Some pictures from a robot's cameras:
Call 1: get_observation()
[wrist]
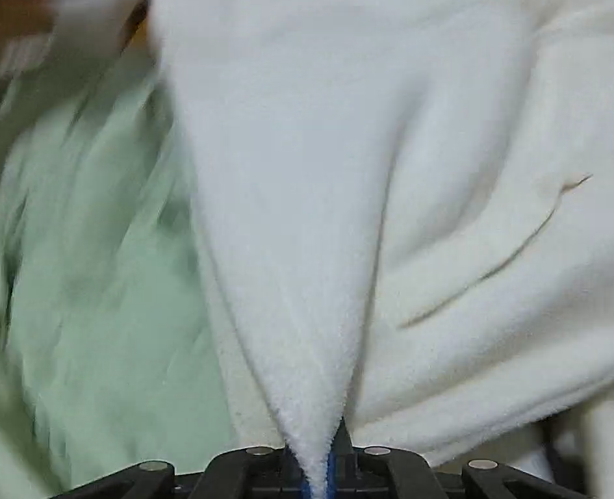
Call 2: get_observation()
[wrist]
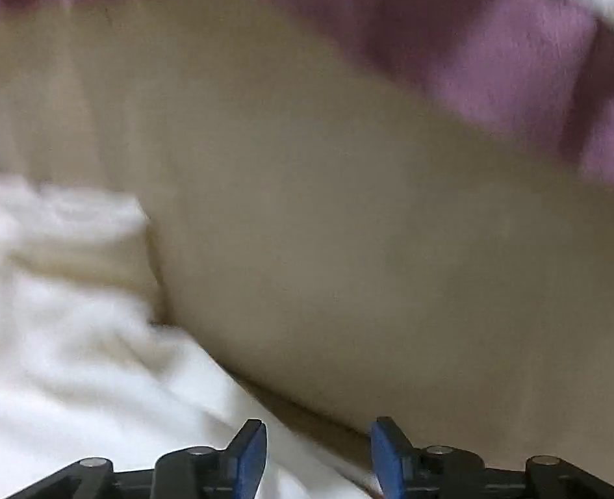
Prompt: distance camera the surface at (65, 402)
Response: 19.5 centimetres

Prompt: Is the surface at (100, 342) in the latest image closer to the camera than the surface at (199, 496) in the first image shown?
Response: no

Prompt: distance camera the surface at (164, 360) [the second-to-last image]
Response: 31.4 centimetres

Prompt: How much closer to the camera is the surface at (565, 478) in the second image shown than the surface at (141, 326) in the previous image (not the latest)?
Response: 25.1 centimetres

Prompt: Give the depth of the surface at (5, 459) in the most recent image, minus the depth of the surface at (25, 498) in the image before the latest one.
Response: -3.4 centimetres

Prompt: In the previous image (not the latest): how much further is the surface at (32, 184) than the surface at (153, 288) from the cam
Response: 7.2 centimetres

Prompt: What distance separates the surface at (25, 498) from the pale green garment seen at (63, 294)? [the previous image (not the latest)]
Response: 17.2 centimetres

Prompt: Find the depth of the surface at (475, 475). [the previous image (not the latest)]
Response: 8.0 centimetres

